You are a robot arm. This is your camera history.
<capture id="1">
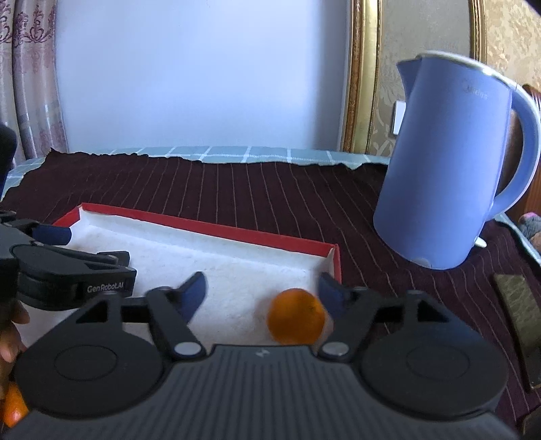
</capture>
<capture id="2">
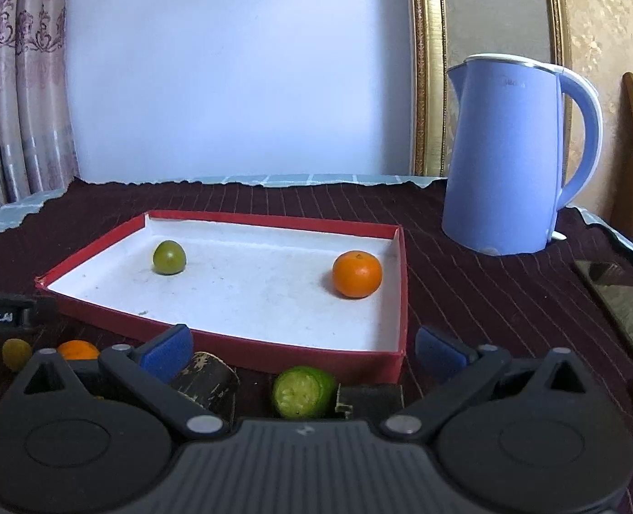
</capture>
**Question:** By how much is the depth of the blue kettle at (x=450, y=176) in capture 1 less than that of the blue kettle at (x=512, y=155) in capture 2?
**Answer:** 118 millimeters

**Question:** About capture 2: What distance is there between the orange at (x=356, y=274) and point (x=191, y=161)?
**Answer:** 878 millimeters

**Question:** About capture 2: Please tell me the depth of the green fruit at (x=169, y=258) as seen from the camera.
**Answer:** 314 millimeters

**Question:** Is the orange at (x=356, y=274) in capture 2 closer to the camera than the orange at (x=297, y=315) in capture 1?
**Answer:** No

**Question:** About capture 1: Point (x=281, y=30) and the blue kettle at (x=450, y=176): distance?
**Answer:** 637 millimeters

